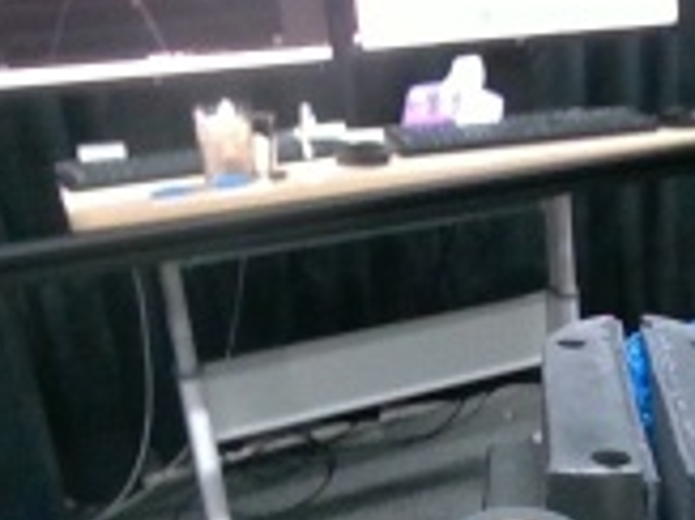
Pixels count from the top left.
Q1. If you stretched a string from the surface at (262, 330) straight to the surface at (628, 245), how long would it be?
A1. ~0.98 m.

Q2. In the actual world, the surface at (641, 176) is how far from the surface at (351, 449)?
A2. ~1.15 m.

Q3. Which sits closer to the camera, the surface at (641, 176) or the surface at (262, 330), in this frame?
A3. The surface at (641, 176).

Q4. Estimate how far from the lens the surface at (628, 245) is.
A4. ~2.38 m.

